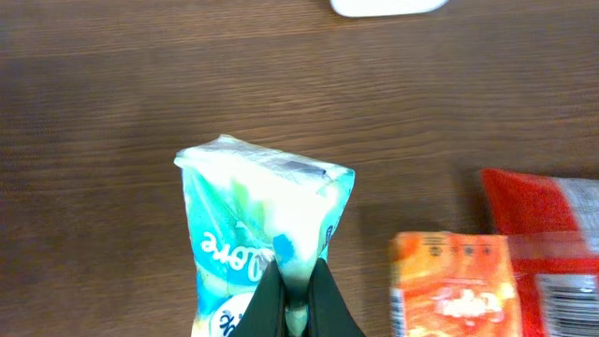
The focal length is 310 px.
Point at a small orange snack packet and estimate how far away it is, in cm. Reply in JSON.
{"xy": [454, 295], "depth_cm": 13.9}
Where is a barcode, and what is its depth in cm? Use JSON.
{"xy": [568, 290], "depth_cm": 13.5}
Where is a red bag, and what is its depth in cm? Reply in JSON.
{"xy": [546, 207], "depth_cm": 15.1}
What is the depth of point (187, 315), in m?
0.16
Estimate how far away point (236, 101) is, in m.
0.21
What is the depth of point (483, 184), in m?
0.19
